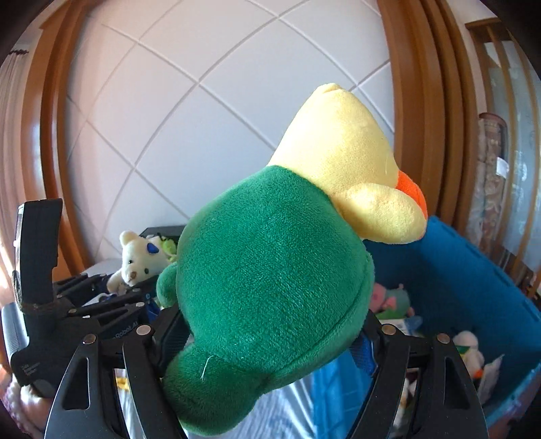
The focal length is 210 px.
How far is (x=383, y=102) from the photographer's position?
1.991 feet

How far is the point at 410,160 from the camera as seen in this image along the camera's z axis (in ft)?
1.94

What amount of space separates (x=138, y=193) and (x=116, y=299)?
768 millimetres

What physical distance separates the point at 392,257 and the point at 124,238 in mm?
647

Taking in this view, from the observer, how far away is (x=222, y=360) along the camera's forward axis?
62 mm

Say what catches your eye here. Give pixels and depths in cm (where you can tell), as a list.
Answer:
- blue crate (473, 290)
- big plush duck (270, 284): 6.6 cm
- bear (133, 260): 16.2 cm

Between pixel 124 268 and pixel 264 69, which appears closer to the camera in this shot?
pixel 124 268

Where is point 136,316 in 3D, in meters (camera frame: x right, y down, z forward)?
(-0.087, 0.057, 0.112)

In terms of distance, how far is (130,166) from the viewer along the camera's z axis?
691mm

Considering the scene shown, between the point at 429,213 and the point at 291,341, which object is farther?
the point at 429,213

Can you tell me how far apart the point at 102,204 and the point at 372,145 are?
3.433 feet

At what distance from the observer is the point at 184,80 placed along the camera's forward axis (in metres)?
0.57

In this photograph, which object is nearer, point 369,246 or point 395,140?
point 369,246

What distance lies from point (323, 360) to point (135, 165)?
88.8 cm

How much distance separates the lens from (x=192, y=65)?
54.8 cm

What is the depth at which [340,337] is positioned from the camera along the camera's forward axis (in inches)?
2.61

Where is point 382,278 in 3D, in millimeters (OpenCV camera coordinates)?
(365, 150, 575)

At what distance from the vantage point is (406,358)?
53 mm
